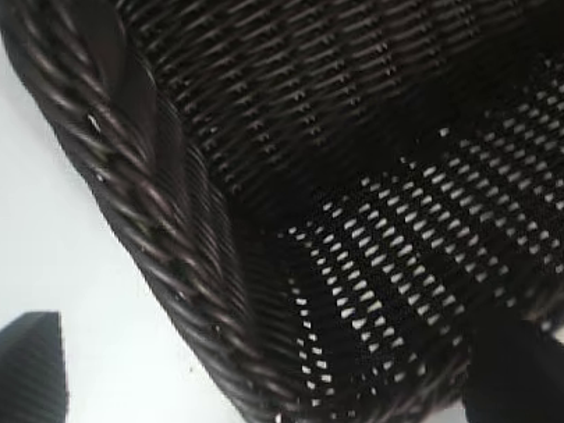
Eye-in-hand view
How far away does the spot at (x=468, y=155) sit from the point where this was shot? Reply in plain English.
33.6 cm, roughly.
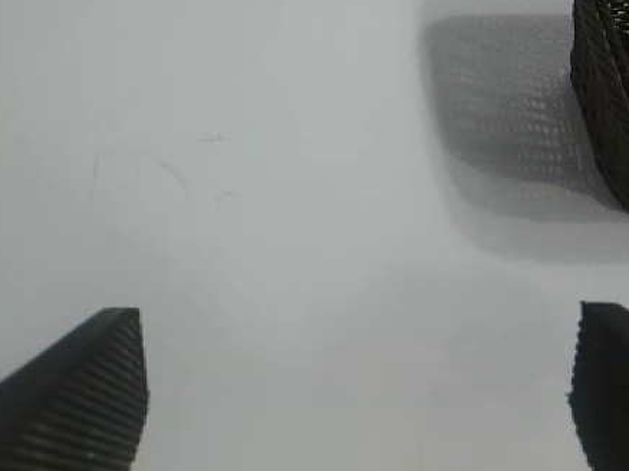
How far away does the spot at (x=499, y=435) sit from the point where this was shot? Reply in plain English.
35.9 cm, roughly.
